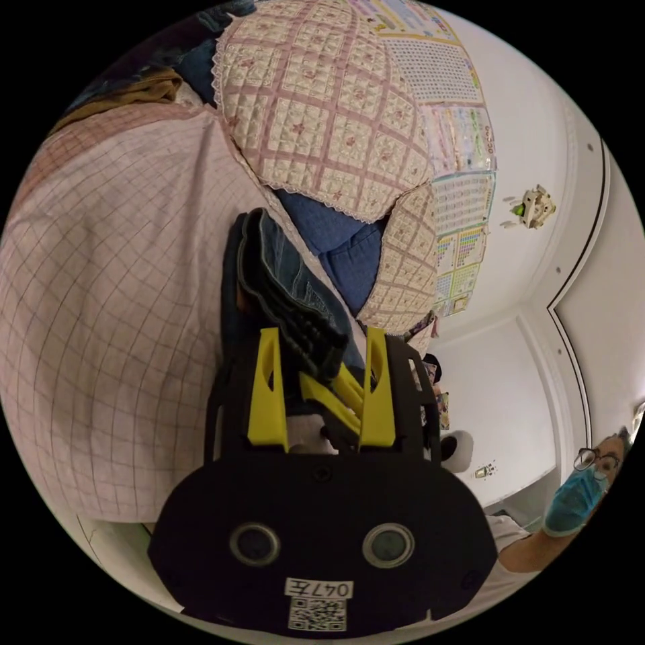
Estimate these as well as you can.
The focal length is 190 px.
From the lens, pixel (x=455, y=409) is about 13 feet away.
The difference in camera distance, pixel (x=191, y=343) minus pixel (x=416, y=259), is -4 feet.
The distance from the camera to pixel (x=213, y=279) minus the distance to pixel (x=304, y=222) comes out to -2 feet.
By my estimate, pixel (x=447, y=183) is 5 feet from the camera.
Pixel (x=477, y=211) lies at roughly 6 feet from the camera.
